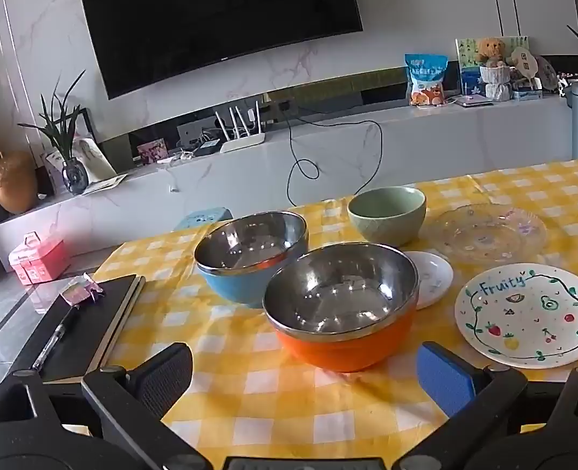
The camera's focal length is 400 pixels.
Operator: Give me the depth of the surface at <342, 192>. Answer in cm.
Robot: 170.4 cm
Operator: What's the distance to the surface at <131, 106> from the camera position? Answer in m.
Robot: 1.839 m
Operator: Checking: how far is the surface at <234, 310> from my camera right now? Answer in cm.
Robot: 44.6 cm
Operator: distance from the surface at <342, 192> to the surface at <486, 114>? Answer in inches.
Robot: 28.3 in
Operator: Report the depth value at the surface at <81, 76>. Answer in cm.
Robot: 175.8 cm
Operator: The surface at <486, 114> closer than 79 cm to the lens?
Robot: no
